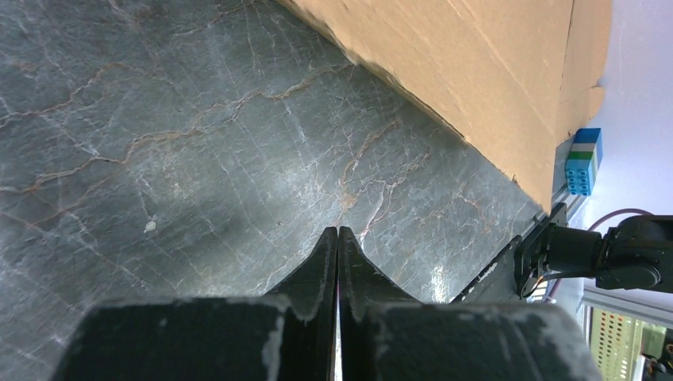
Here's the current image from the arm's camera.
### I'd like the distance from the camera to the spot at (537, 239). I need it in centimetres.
44.8 cm

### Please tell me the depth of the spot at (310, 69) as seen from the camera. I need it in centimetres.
17.5 cm

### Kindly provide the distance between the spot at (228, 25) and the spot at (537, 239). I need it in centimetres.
45.1 cm

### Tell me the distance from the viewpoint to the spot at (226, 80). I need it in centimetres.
14.5 cm

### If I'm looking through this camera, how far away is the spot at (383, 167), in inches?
8.8 in

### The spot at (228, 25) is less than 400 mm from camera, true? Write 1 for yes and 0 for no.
1

